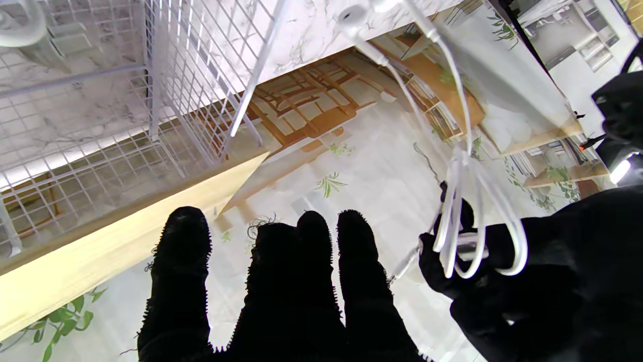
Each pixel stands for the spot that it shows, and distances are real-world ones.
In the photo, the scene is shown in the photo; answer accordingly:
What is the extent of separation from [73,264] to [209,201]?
11.5cm

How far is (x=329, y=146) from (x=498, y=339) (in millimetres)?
630

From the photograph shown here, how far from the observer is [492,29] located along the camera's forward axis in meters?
1.14

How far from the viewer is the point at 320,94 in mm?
827

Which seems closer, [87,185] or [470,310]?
[470,310]

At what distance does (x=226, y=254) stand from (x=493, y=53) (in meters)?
1.28

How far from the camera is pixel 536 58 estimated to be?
3.695 feet

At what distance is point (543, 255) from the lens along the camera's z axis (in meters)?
0.14

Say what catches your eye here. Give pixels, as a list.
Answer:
- coil (472, 226)

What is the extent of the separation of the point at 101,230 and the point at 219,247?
46.1 centimetres

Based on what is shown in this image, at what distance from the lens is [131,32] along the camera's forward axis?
0.871 feet

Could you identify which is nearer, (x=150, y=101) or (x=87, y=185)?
(x=150, y=101)

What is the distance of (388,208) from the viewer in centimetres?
71.5

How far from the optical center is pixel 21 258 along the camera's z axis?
0.14 meters

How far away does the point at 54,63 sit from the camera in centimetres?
19.7

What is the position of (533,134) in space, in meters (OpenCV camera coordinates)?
(0.850, -0.190, 1.056)

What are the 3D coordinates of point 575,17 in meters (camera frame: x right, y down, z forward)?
(2.244, -1.424, 2.302)

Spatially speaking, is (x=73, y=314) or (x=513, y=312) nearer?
(x=513, y=312)
